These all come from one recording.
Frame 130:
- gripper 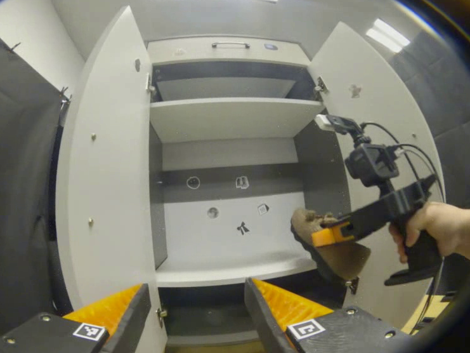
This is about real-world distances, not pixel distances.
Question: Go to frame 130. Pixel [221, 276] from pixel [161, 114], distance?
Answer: 48.8 centimeters

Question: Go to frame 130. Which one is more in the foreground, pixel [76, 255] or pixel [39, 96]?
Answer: Pixel [76, 255]

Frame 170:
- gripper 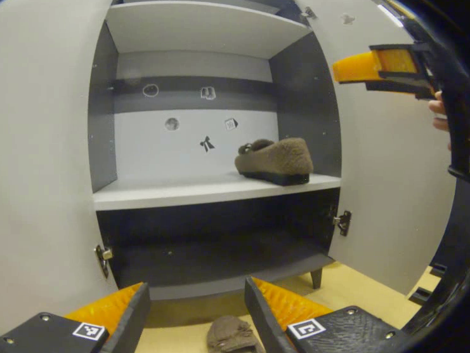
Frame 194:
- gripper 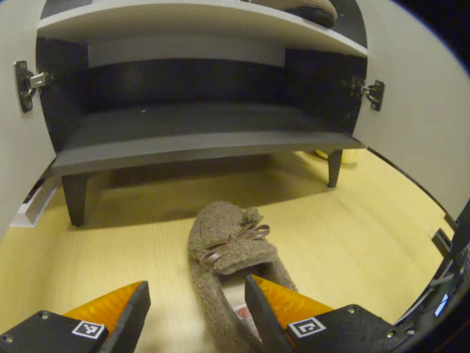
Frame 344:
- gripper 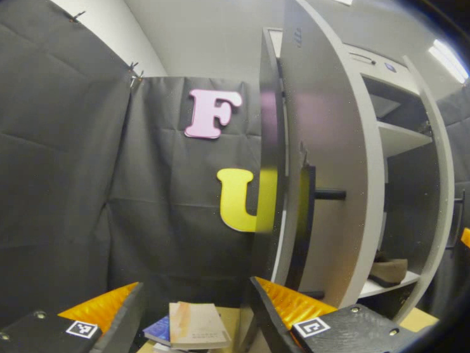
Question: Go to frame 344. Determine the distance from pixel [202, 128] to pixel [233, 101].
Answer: 27.5 centimeters

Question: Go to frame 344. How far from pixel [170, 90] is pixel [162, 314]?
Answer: 144.3 centimeters

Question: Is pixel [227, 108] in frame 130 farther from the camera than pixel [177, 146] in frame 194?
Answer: Yes

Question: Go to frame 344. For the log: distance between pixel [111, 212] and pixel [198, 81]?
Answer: 99.6 centimeters

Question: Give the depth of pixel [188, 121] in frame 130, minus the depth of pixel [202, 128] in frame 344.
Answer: -47.2 centimeters

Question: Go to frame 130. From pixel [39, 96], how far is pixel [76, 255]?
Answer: 132.7 centimeters

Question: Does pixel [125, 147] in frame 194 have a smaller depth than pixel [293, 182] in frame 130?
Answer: Yes

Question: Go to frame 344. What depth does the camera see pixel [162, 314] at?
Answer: 79.6 centimeters

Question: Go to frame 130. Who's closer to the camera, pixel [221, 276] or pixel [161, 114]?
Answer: Pixel [221, 276]

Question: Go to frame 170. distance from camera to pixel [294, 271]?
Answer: 36.5 centimeters

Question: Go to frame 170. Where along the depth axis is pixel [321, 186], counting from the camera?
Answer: 36.2 centimeters

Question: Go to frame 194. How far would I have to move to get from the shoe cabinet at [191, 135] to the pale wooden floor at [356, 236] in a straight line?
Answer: 32.1 centimeters

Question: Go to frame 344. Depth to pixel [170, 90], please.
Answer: 106.0 centimeters

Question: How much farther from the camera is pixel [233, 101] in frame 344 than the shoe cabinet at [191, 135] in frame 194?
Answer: 86.8 centimeters

